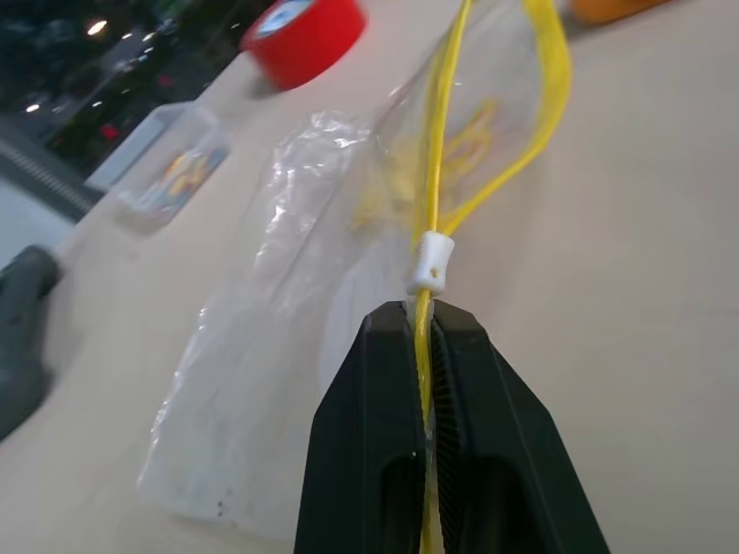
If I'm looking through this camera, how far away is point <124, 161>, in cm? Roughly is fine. 44
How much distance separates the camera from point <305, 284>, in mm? 210
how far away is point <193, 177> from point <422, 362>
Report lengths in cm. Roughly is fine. 35
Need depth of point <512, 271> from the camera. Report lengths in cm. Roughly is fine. 16
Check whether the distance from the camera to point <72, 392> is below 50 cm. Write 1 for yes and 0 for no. 1
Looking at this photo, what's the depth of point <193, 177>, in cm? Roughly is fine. 38
